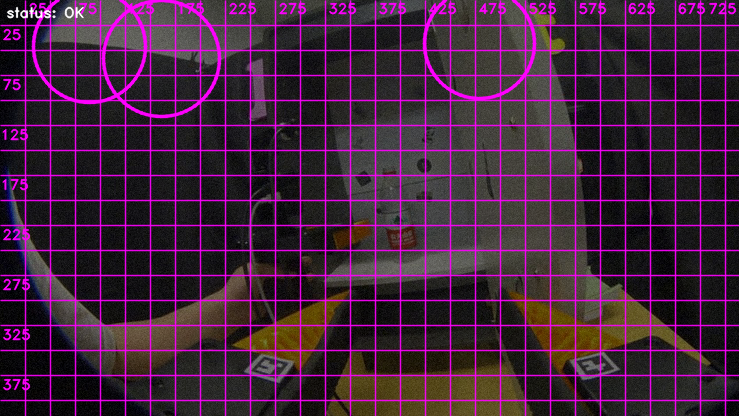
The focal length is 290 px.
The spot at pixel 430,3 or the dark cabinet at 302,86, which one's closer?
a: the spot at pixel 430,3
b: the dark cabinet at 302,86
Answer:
a
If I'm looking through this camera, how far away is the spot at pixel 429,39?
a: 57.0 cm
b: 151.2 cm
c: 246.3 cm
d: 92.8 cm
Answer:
a
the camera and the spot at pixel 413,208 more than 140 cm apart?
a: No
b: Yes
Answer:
a
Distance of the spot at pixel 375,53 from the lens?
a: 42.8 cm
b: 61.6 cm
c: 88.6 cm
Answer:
b
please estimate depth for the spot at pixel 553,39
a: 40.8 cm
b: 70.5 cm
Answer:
b
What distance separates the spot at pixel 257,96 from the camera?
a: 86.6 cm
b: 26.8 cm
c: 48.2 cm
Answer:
a
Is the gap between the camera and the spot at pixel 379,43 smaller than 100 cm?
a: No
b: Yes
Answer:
b
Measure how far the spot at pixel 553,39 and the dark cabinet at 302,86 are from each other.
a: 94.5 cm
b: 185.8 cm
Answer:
a
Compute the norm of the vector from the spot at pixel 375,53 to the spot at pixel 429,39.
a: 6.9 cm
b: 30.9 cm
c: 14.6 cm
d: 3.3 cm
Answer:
c
